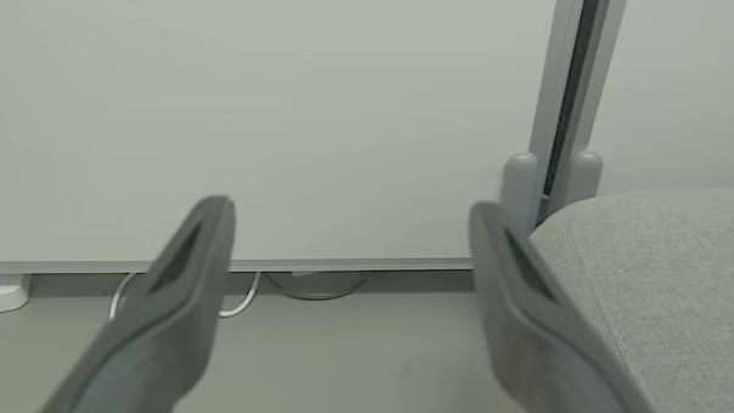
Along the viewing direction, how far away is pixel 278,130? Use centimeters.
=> Close to 67.8 cm.
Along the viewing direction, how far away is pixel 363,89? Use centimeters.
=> Close to 65.5 cm.
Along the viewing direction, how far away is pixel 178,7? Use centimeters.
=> Close to 59.4 cm.
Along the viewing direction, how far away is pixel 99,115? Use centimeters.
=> Close to 65.6 cm.
